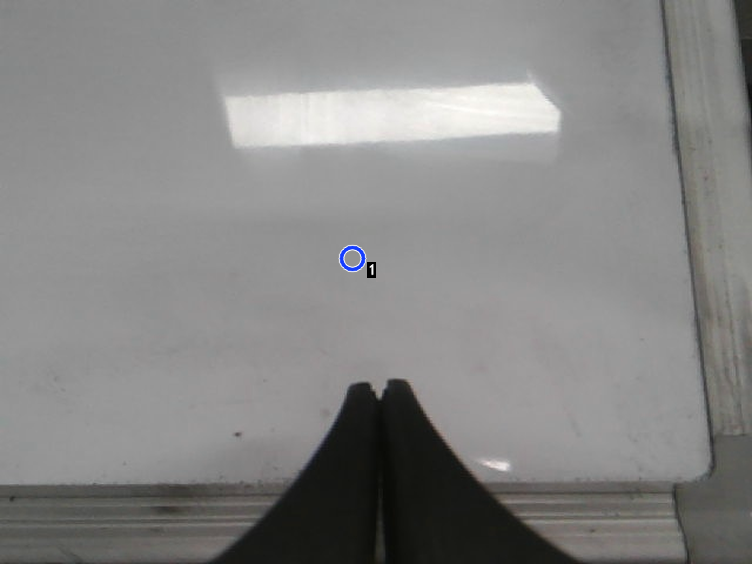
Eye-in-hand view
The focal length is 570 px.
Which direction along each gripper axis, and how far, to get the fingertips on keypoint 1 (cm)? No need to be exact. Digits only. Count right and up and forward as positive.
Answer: [-1, 2, 5]
